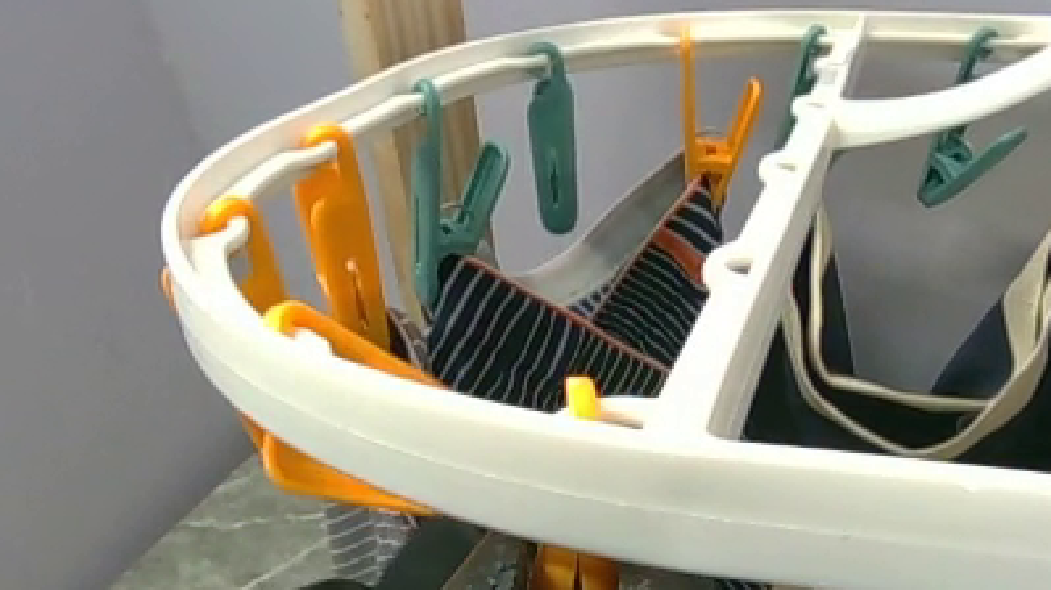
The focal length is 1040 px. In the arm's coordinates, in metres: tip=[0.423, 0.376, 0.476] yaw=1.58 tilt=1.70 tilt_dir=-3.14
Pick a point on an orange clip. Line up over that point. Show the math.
Orange clip: at (709, 156)
Where the gripper would land: (573, 555)
Gap right in the image ≈ 0.037 m
Gap up in the image ≈ 0.278 m
Image right, in the arm's axes = (cos(yaw), sin(yaw)) = (cos(1.58), sin(1.58)) = (-0.009, 1.000)
Image up, in the arm's axes = (-sin(yaw), cos(yaw)) = (-1.000, -0.009)
Move = gap right × image right + gap up × image up = 0.037 × (-0.009, 1.000) + 0.278 × (-1.000, -0.009) = (-0.278, 0.034) m
Target = tip + move = (0.423, 0.376) + (-0.278, 0.034) = (0.145, 0.410) m
Length of the move = √((-0.278)² + 0.034²) = 0.280 m
Lined up before the move (within 0.02 m)? 0.280 ≥ 0.02, so no
